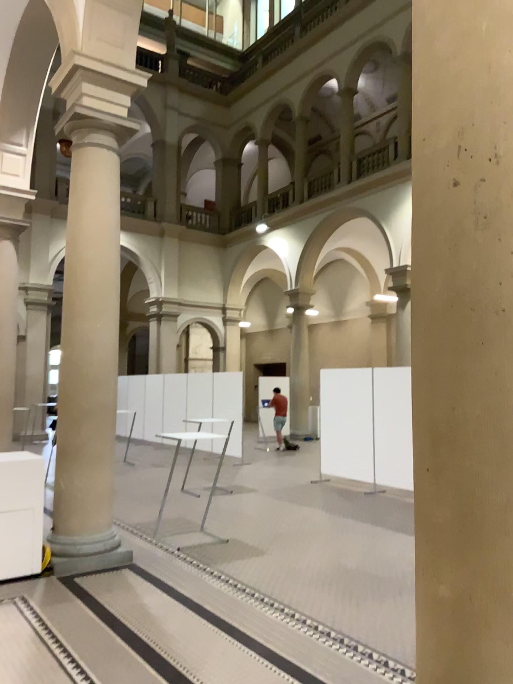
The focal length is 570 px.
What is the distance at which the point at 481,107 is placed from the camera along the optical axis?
6.14ft

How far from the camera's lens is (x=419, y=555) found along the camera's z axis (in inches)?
76.1

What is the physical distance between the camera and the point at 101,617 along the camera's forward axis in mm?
3861

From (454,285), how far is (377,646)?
2.63 meters

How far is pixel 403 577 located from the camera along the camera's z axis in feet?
15.3

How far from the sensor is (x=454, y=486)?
1.84 m

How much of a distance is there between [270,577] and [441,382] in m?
3.32

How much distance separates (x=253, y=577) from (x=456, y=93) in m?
3.96

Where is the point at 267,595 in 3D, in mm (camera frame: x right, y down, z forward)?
(88, 1954, 4273)

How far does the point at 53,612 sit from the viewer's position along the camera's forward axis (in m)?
3.93

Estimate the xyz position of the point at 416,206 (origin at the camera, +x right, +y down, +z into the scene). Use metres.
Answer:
(0.58, -0.46, 2.05)

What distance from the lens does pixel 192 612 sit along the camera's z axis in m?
3.98

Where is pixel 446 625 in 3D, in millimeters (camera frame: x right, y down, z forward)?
(610, 930, 1828)

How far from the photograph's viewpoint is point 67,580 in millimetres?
4551

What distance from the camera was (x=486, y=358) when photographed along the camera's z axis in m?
1.76
